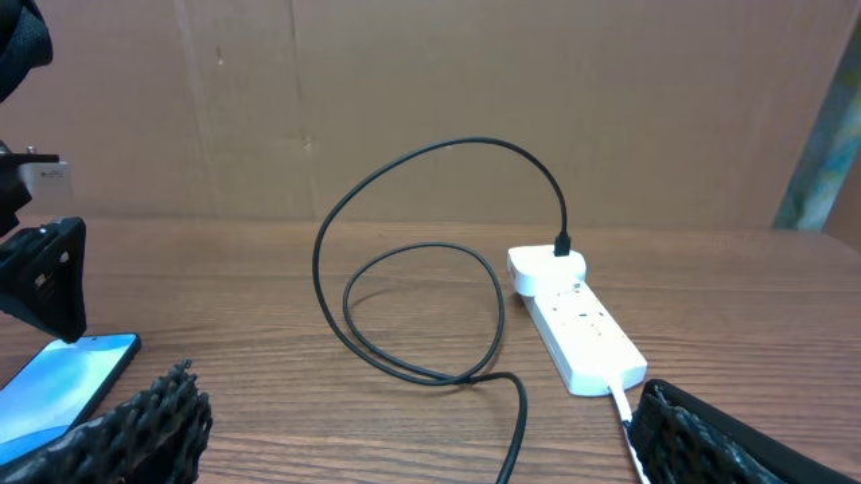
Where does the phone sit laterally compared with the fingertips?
left by 11.0 inches

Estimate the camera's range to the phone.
12.7 inches

